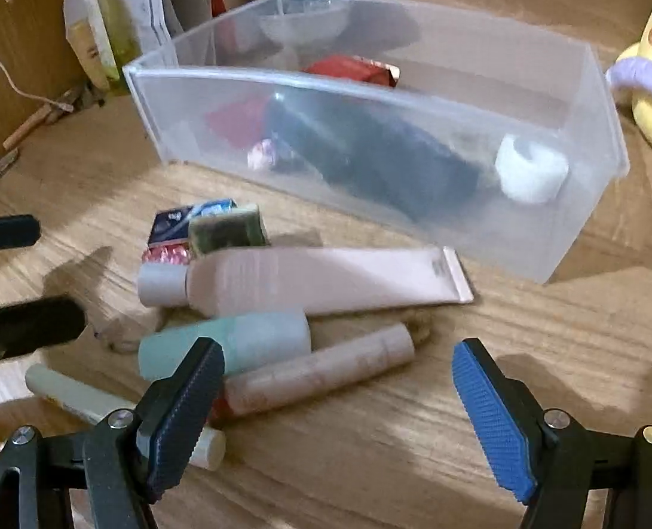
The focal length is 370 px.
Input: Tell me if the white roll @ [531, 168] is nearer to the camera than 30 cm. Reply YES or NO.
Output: YES
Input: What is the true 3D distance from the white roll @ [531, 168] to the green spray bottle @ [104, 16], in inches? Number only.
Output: 16.2
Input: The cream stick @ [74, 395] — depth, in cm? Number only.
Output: 12.3
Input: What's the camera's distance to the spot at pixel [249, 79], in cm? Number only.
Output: 14.4
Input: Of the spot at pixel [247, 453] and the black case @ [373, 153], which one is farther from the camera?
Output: black case @ [373, 153]
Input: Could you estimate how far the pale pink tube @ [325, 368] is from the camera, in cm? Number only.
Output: 12.6
